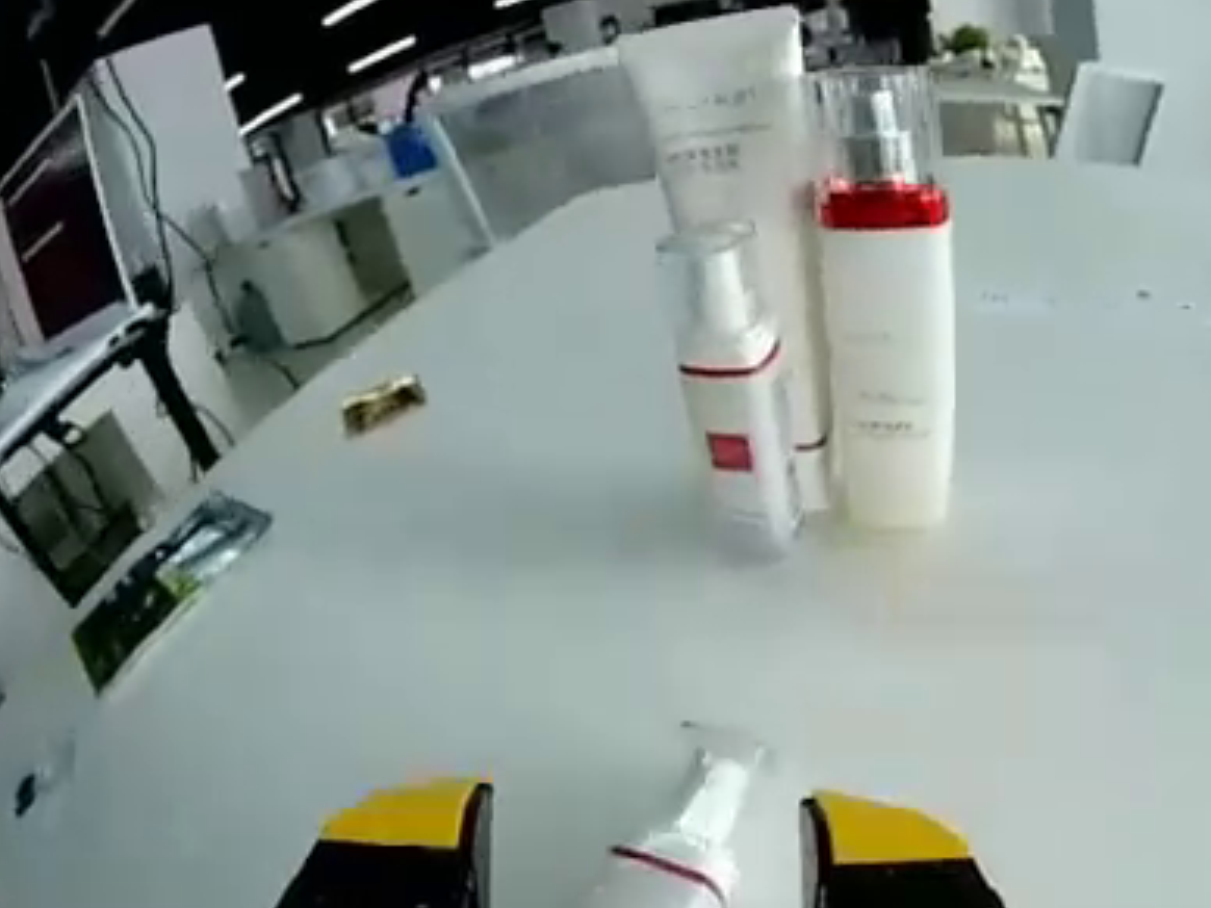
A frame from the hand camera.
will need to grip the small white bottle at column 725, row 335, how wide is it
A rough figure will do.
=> Roughly 3 cm.
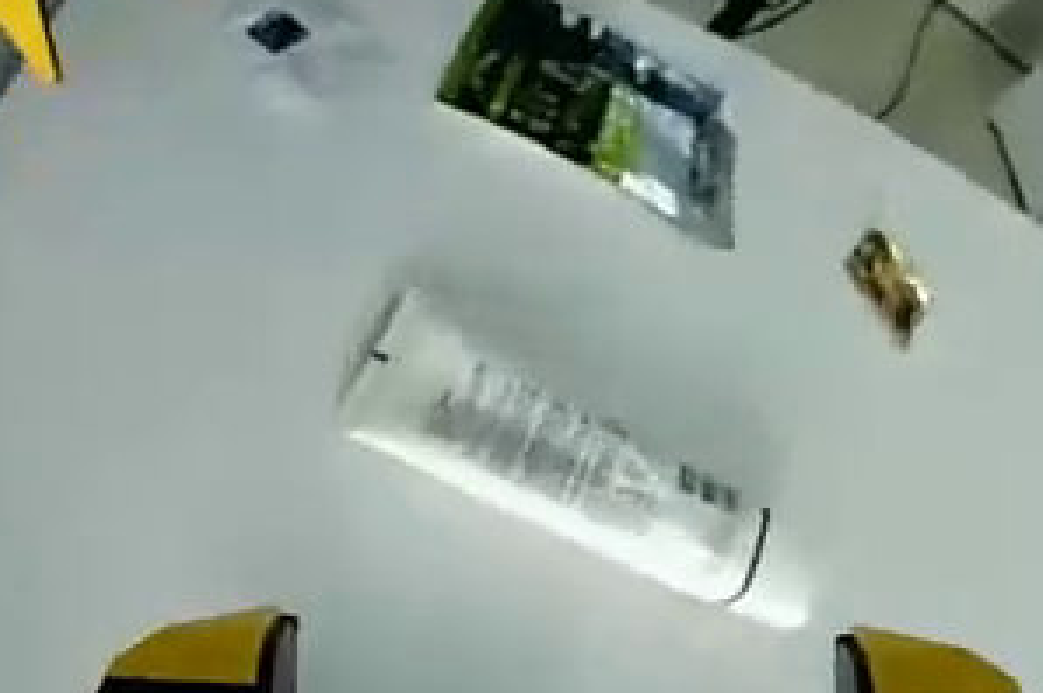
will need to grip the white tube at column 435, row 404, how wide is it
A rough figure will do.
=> Roughly 4 cm.
